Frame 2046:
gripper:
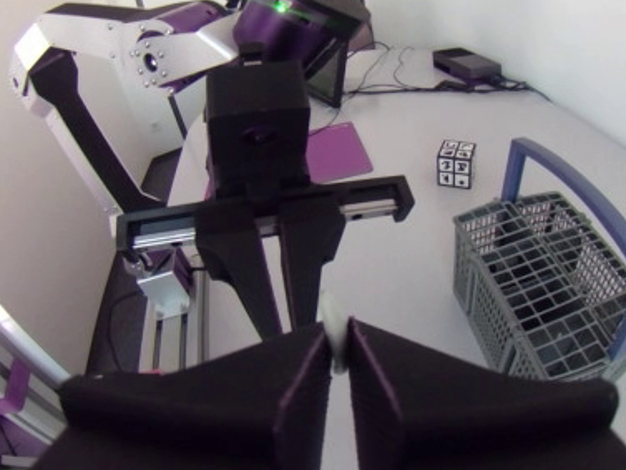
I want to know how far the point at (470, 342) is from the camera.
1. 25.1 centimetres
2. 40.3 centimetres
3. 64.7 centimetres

2

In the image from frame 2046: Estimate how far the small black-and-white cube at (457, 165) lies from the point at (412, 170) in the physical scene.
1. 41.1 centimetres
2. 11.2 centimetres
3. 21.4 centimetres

2

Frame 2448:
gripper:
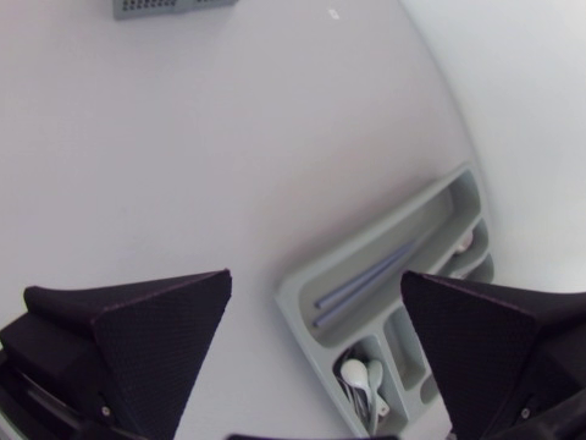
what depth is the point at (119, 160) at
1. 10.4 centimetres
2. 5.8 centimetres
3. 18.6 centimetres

3

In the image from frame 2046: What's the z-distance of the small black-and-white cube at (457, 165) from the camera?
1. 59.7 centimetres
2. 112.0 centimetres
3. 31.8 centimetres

1

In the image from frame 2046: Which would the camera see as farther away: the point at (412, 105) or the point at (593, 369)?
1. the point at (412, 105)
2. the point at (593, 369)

1

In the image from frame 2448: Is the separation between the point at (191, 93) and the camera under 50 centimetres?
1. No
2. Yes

2

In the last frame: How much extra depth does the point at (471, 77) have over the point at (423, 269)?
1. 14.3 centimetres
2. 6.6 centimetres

1

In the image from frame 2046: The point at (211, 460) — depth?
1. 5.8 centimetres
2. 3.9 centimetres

2

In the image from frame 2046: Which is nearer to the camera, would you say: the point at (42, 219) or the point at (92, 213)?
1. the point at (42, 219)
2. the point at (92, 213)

1

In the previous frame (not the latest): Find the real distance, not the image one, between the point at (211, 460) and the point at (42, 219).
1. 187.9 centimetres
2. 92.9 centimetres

1

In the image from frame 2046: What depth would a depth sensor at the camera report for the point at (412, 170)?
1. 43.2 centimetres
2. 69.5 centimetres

2

